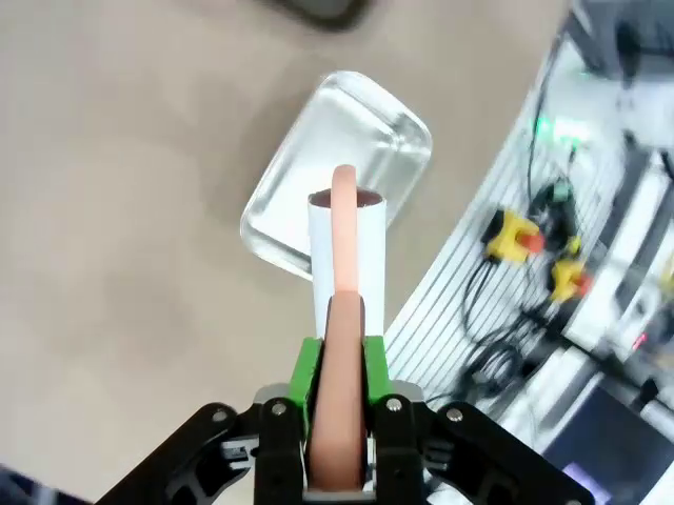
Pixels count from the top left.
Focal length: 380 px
The spot at 129,74 — depth? No need to be exact. Don't use digits.

Two hundred eighty-six millimetres.

The spot at 605,229 — depth? No need to be exact. Don't use digits.

Eight hundred thirteen millimetres.

The spot at 170,277 — depth? No need to be exact. Don't use digits.

Three hundred sixty-five millimetres.

The spot at 135,129 — depth? No need to be exact. Don't use digits.

Three hundred seven millimetres.

The spot at 416,478 — depth? No need to be exact. Don't use digits.

Seventy-nine millimetres.

The spot at 348,214 — depth? No need to be exact. Don't use digits.

One hundred seventy-three millimetres.

Give me the range from the camera to the spot at 477,154. No need to be exact. Don't use digits.

Four hundred thirty-nine millimetres.

How far apart, point to point, are the spot at 477,154 and the spot at 129,74? No need to be exact. Don't use digits.

Three hundred ninety-seven millimetres.

